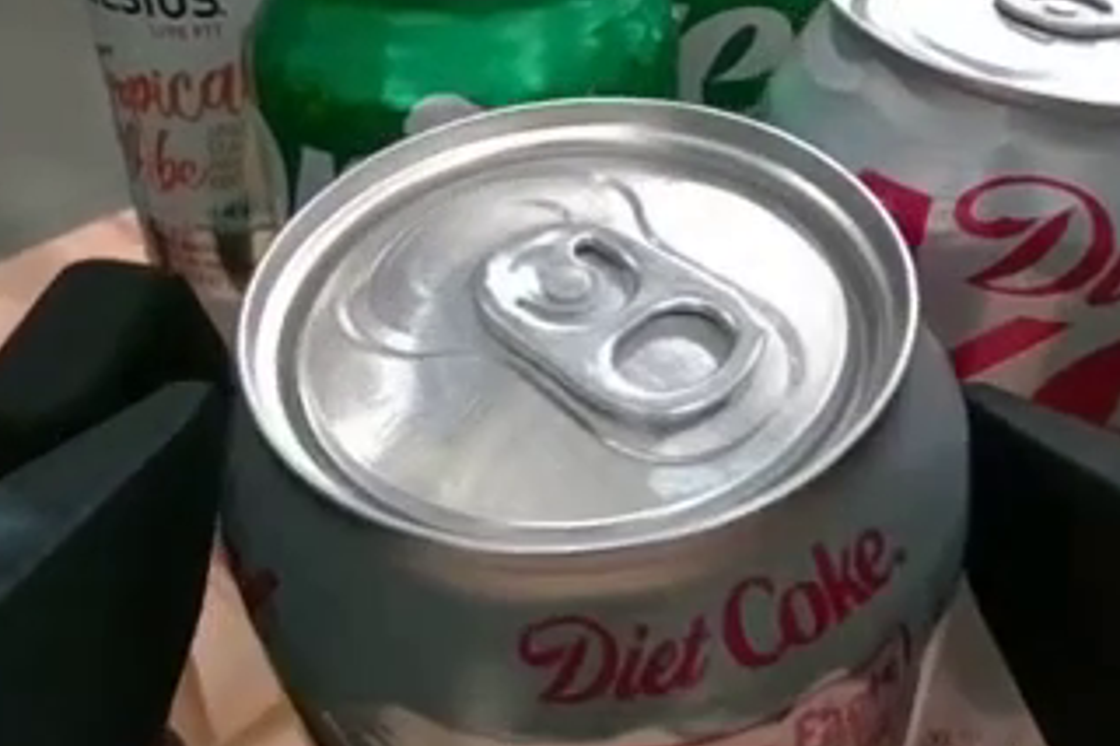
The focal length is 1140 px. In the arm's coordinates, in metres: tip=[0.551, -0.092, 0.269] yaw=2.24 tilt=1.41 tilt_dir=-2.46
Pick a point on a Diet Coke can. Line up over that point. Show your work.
Diet Coke can: at (596, 471)
Where the gripper would land: (609, 442)
Error right in the picture ~ -0.003 m
Error up in the picture ~ -0.025 m
Picture right, in the arm's axes = (cos(yaw), sin(yaw)) = (cos(2.24), sin(2.24)) = (-0.620, 0.784)
Picture up, in the arm's axes = (-sin(yaw), cos(yaw)) = (-0.784, -0.620)
Move = error right * picture right + error up * picture up = -0.003 * (-0.620, 0.784) + (-0.025) * (-0.784, -0.620) = (0.021, 0.013) m
Target = tip + move = (0.551, -0.092) + (0.021, 0.013) = (0.572, -0.079) m
Length of the move = sqrt(0.021**2 + 0.013**2) = 0.025 m
Lined up before the move (within 0.02 m)? 0.025 >= 0.02, so no
